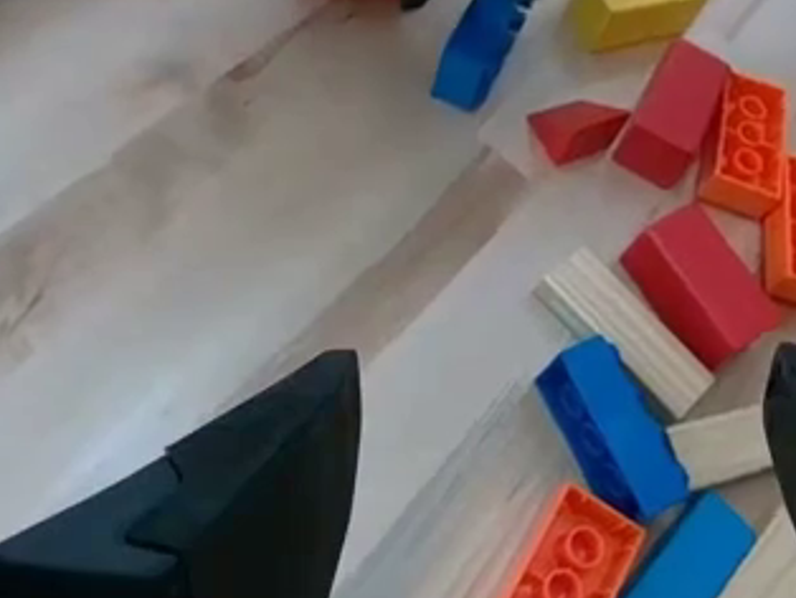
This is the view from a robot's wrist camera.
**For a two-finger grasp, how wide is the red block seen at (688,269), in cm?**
4.0

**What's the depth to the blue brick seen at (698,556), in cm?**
29.1

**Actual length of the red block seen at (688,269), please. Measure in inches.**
2.4

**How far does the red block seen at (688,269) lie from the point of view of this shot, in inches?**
12.9

